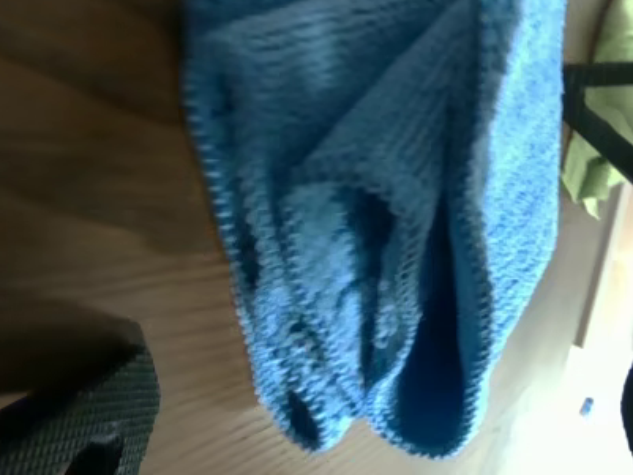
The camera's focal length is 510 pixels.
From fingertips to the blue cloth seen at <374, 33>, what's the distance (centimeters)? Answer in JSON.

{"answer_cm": 6}

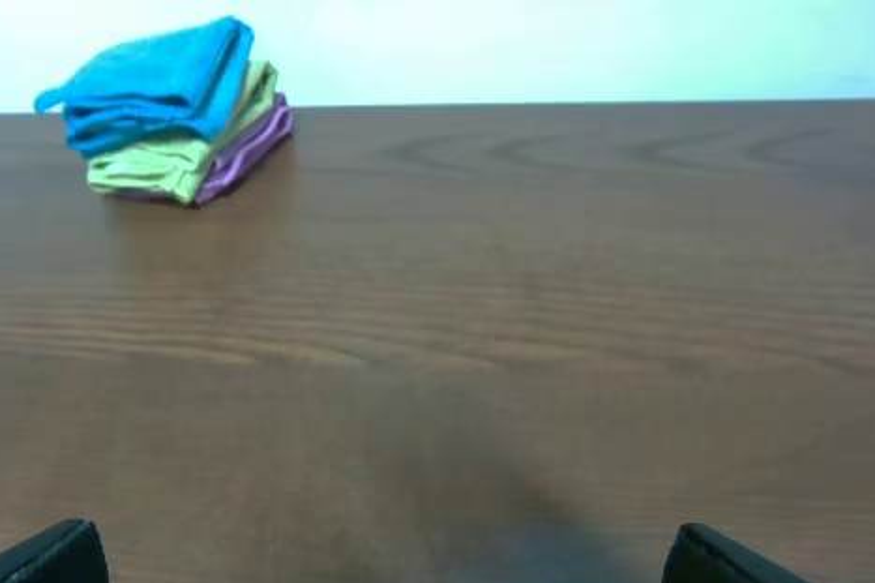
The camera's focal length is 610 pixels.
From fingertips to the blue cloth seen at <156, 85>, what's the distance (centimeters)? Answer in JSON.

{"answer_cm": 41}

